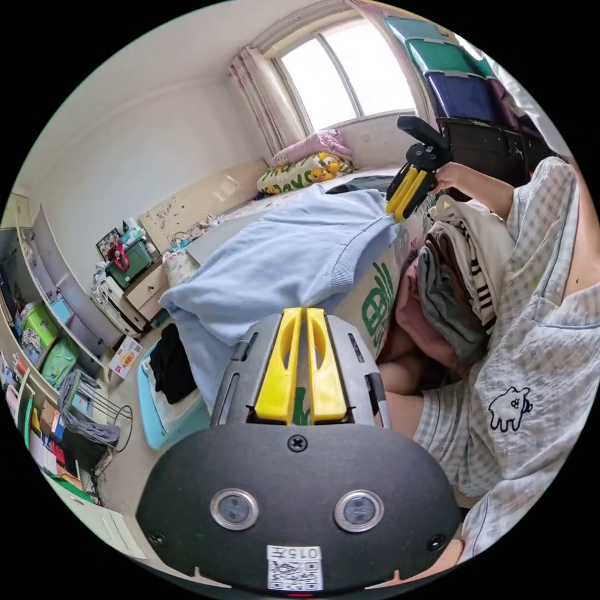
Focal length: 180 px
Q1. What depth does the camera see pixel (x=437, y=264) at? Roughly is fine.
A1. 376 millimeters

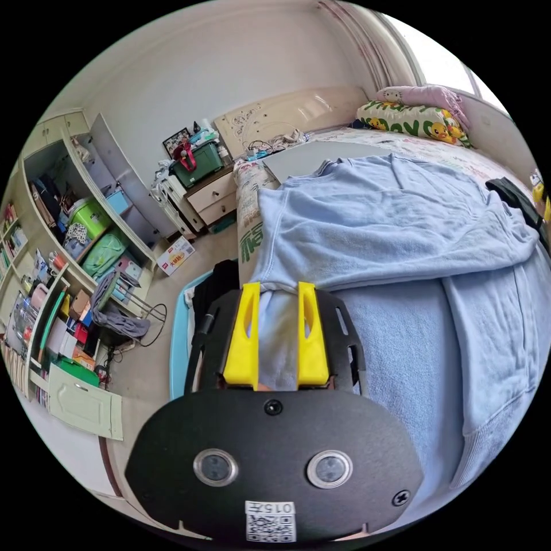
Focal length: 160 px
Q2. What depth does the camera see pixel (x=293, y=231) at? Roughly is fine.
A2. 264 millimeters

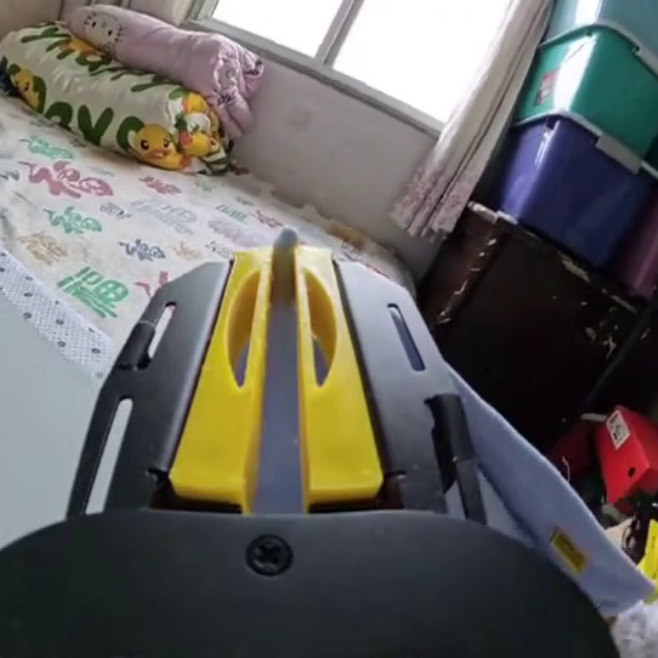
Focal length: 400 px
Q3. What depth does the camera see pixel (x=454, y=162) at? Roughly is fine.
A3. 1832 millimeters

